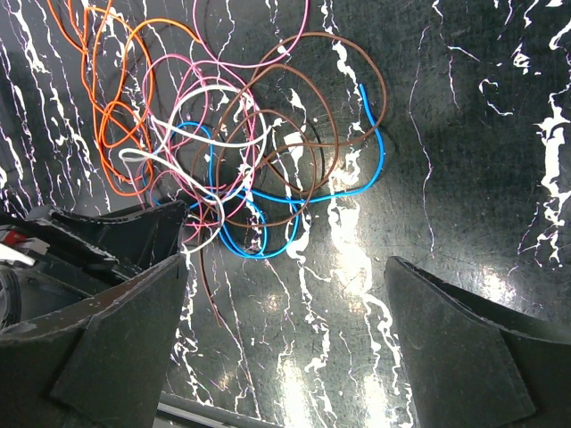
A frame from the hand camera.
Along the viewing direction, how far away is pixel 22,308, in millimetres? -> It's roughly 196 millimetres from the lens.
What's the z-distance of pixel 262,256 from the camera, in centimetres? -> It's about 27.9 centimetres away.
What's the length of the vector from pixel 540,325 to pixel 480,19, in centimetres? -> The distance is about 16.3 centimetres.
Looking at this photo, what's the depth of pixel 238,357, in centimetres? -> Roughly 32.9 centimetres.
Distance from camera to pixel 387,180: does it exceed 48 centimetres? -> No
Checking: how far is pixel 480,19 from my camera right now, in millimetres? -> 173 millimetres or so.
